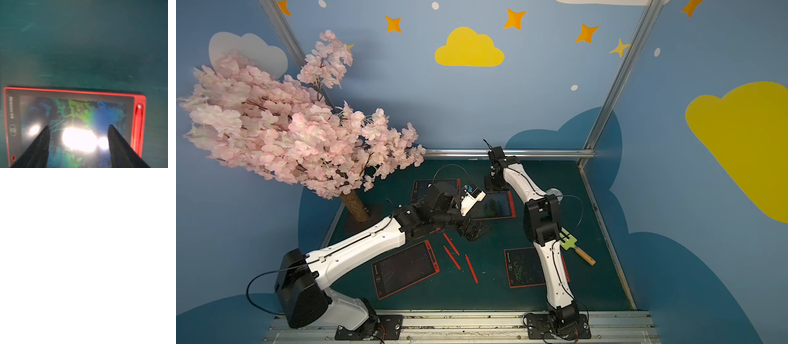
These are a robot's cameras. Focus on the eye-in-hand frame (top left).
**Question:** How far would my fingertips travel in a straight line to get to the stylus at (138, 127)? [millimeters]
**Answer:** 103 millimeters.

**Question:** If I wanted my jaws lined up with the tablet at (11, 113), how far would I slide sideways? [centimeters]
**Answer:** Left 11.7 centimeters.

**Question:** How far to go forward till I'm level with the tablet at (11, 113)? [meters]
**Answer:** 0.060 meters.

